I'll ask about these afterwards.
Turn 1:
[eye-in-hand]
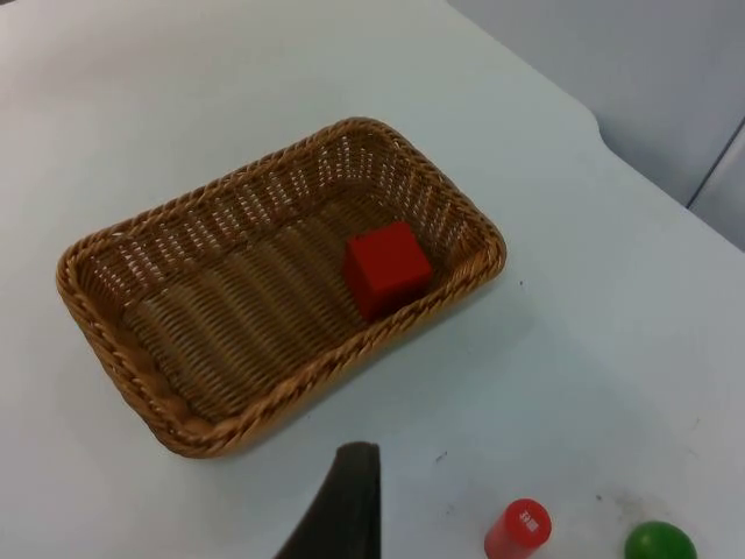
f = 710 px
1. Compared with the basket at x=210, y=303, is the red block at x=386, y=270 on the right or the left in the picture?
right
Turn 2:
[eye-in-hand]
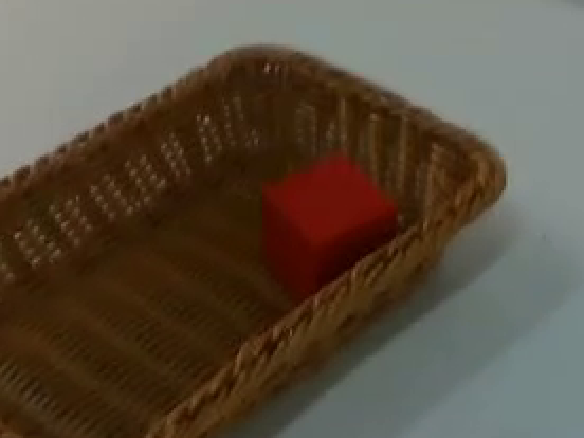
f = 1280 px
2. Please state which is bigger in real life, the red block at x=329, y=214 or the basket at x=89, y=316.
the basket
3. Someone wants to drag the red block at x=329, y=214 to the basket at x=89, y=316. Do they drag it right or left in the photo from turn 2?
left
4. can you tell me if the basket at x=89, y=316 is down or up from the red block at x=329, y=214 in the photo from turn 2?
down
